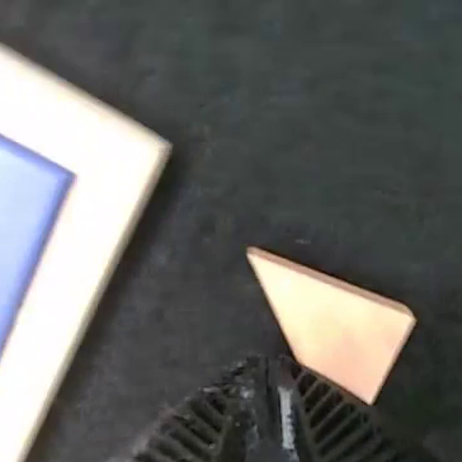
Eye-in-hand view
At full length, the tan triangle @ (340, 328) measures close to 3 centimeters.
